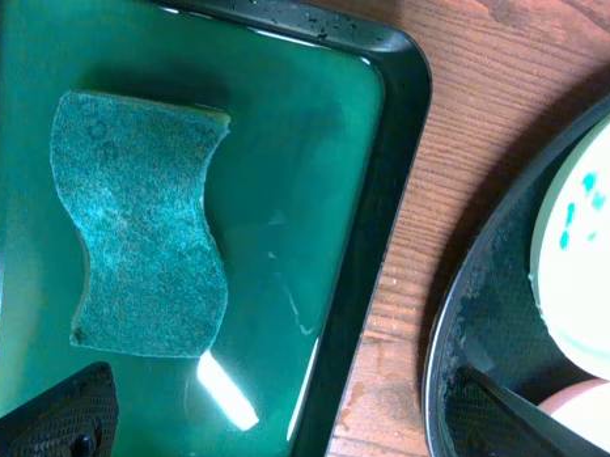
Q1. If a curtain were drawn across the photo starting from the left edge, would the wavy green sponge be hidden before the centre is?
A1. yes

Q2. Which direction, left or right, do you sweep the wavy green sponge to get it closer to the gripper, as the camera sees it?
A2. right

